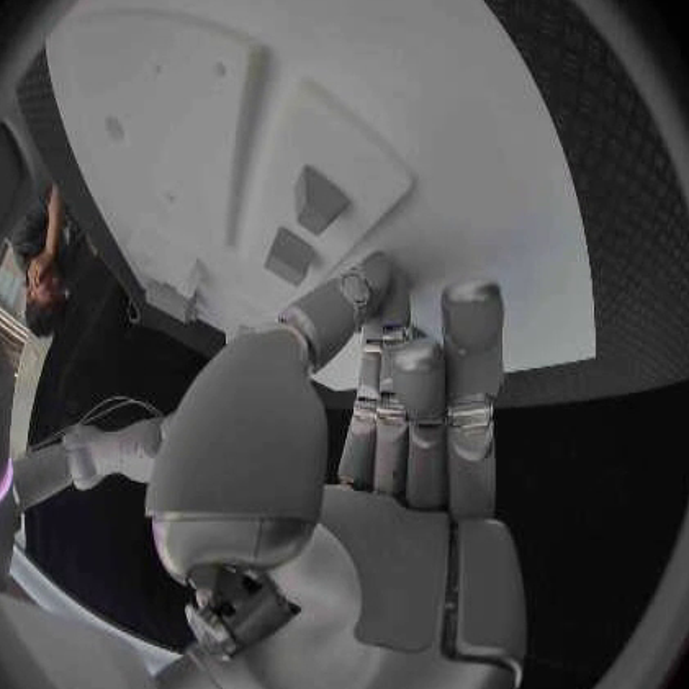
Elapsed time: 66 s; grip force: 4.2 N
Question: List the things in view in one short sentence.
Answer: There is a grey robot hand, a large pale panel, two small grey blocky shapes, a dark textured surface and a person.

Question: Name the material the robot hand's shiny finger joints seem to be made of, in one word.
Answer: Metal

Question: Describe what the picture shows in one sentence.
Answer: A grey robotic hand reaches toward a large pale panel with two small grey blocky shapes on it, while a person is visible off to the left.

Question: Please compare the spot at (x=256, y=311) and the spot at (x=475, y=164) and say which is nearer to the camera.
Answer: spot at (x=475, y=164)

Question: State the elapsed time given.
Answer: 66 seconds

